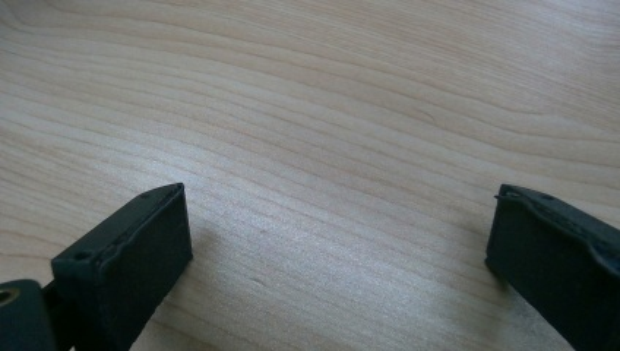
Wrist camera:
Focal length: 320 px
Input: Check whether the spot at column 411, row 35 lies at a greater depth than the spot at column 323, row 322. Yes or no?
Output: Yes.
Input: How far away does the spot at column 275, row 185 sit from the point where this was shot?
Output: 107 millimeters.
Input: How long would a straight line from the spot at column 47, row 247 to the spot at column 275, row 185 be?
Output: 73 millimeters.
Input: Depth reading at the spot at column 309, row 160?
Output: 111 millimeters.
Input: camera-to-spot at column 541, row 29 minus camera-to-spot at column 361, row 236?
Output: 40 millimeters.
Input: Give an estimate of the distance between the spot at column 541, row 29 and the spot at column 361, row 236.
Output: 127 millimeters.
